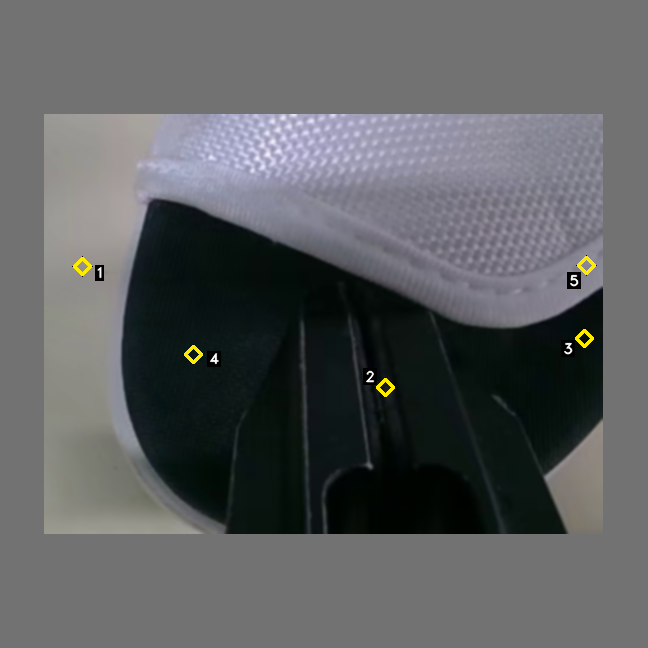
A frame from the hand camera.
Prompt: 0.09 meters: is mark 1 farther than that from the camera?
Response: yep

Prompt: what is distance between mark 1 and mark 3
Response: roughly 0.091 meters

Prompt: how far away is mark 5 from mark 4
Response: roughly 0.063 meters

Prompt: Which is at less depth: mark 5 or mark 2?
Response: mark 2

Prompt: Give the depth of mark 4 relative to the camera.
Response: roughly 0.103 meters

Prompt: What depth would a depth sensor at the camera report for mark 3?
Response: roughly 0.103 meters

